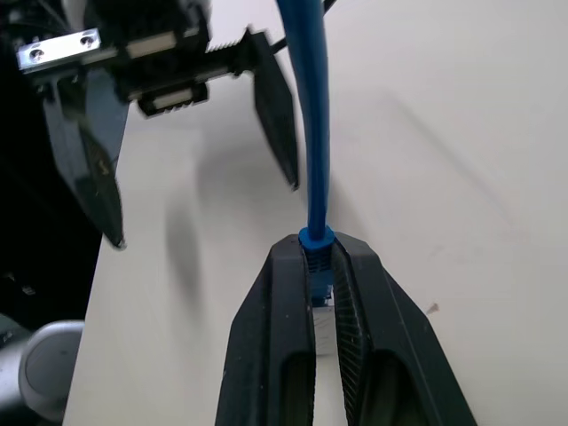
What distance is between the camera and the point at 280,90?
0.509 feet

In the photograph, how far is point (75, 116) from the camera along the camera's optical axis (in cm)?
13.5

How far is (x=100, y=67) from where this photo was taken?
5.61 inches

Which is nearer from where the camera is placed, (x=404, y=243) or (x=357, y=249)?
(x=357, y=249)

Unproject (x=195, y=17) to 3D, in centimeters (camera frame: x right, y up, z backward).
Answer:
(-3.5, 8.1, -14.4)

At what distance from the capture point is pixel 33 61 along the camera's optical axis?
0.448ft

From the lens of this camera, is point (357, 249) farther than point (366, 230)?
No

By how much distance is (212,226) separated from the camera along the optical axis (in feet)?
0.68

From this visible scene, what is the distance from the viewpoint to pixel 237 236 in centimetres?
19.8

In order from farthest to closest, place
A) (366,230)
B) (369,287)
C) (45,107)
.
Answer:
1. (366,230)
2. (45,107)
3. (369,287)

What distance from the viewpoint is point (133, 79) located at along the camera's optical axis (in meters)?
0.16

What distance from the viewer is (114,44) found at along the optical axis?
0.458 ft

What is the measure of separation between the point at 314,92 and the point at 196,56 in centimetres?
12.8

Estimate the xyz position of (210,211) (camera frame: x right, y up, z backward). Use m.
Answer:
(-0.042, 0.001, -0.214)

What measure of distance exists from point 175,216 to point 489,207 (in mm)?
180

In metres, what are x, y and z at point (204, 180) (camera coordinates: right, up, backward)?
(-0.049, 0.021, -0.231)

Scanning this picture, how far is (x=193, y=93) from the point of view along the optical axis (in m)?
0.18

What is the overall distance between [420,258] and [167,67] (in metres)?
0.15

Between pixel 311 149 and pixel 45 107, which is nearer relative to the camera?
pixel 311 149

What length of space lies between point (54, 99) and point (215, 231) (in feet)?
0.34

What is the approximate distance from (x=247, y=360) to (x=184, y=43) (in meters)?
0.14

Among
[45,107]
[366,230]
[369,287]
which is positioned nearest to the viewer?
[369,287]
